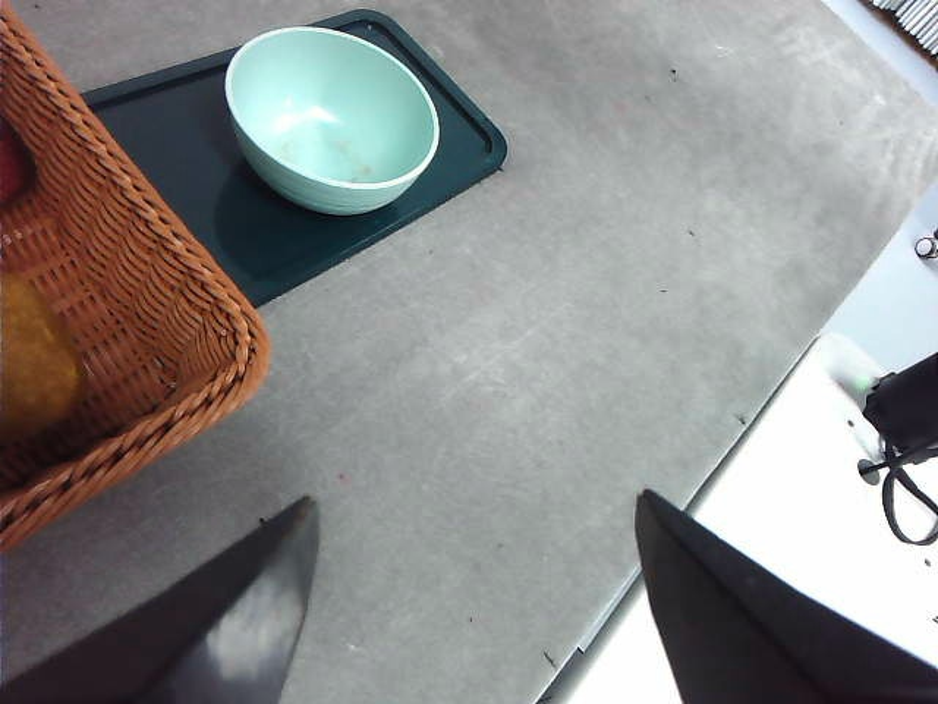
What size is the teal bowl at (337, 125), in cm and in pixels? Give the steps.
Actual size ≈ 12.2 cm
Edges: (253, 41), (403, 191)
Apparent size = sqrt((403 - 253)^2 + (191 - 41)^2) = 212 px
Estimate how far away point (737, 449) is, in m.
0.45
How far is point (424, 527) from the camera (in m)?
0.35
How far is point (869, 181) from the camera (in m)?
0.68
